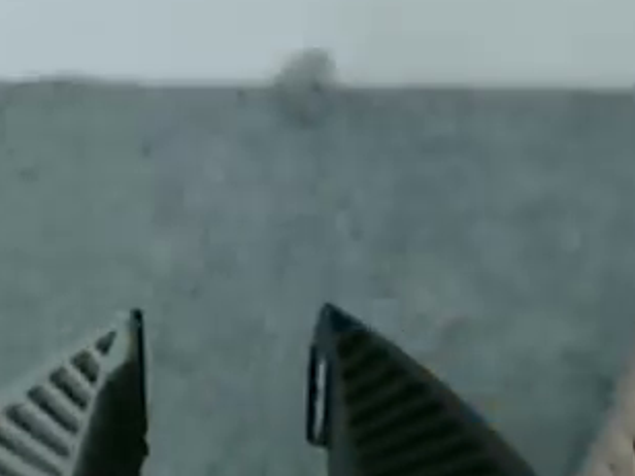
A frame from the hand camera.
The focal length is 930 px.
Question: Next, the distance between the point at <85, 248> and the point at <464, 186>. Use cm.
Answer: 16.4

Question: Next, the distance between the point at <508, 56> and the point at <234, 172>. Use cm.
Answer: 18.2

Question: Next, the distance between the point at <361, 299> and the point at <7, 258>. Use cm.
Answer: 14.4

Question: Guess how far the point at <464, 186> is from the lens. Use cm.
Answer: 41.1

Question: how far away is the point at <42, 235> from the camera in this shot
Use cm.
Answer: 37.9

